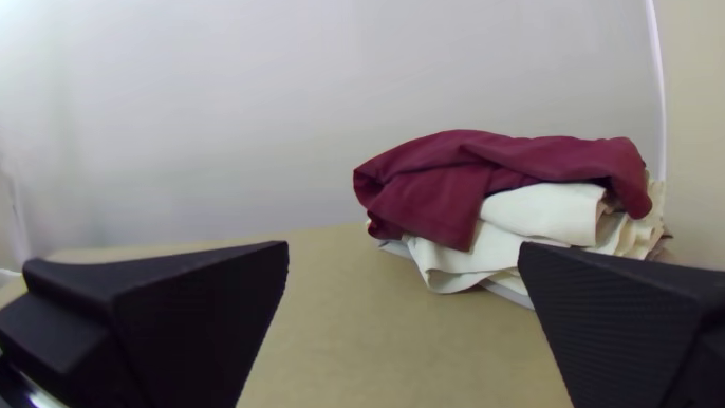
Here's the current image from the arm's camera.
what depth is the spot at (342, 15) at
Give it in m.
around 0.559 m
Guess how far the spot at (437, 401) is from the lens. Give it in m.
around 0.221 m
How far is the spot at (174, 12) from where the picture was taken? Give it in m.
around 0.575 m
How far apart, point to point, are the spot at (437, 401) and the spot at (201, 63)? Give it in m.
around 0.658 m
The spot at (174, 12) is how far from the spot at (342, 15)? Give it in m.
around 0.348 m
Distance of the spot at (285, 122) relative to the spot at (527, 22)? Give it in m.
around 0.469 m
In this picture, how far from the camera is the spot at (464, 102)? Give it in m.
around 0.589 m
